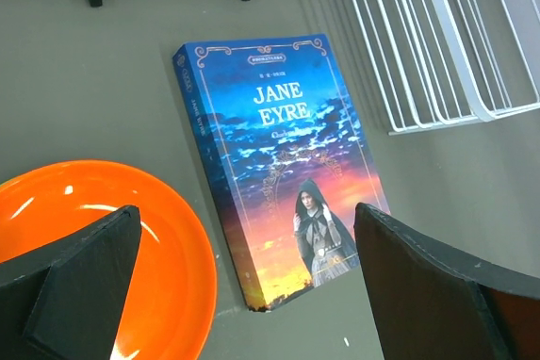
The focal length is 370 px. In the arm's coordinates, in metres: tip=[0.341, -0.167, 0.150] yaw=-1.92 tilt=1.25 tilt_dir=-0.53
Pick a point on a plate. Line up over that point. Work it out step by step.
Plate: pixel (48, 203)
Where the gripper would land: (164, 244)
Offset right in the picture ≈ -0.073 m
Offset up in the picture ≈ 0.019 m
Picture right, in the arm's axes = (cos(yaw), sin(yaw)) = (cos(-1.92), sin(-1.92)) = (-0.342, -0.940)
Picture up, in the arm's axes = (-sin(yaw), cos(yaw)) = (0.940, -0.342)
Move = offset right × picture right + offset up × picture up = -0.073 × (-0.342, -0.940) + 0.019 × (0.940, -0.342) = (0.043, 0.062) m
Goal = tip + move = (0.341, -0.167) + (0.043, 0.062) = (0.384, -0.105) m
Length of the move = √(0.043² + 0.062²) = 0.075 m
Already lined up (within 0.02 m)? 0.075 ≥ 0.02, so no
